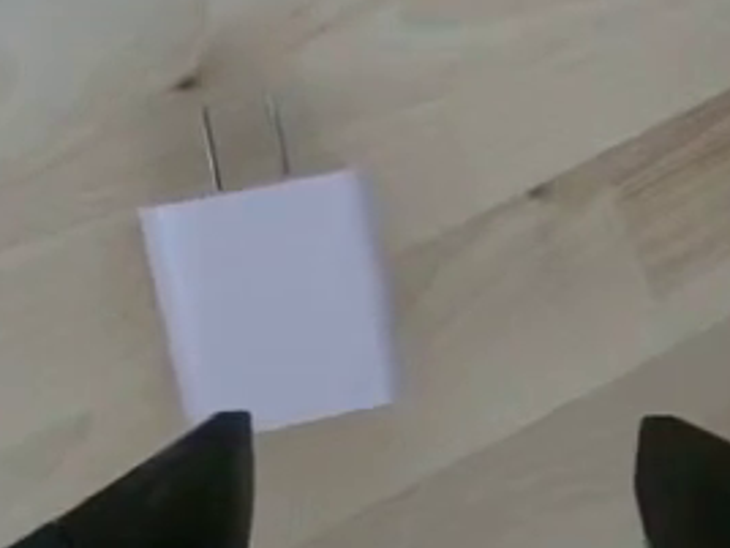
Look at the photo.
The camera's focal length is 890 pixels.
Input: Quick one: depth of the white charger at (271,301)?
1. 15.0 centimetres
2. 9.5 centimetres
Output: 1. 15.0 centimetres
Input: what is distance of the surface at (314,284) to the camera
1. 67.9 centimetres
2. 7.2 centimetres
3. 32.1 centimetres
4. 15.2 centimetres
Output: 4. 15.2 centimetres
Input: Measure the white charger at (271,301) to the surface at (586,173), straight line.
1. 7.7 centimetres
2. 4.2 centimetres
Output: 1. 7.7 centimetres
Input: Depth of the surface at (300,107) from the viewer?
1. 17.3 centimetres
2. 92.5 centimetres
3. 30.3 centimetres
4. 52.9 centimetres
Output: 1. 17.3 centimetres
